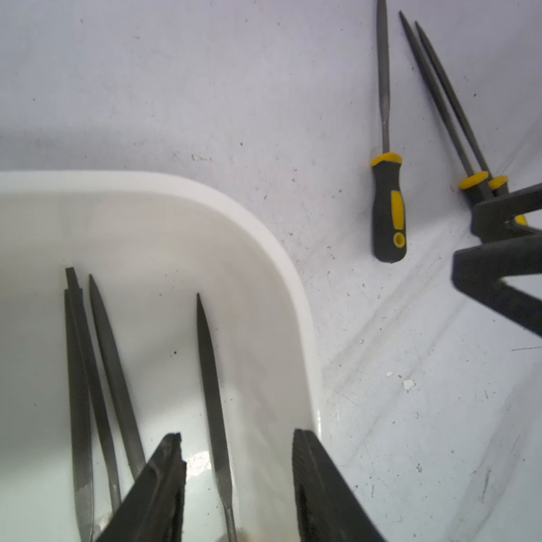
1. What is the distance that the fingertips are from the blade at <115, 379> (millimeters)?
64 millimeters
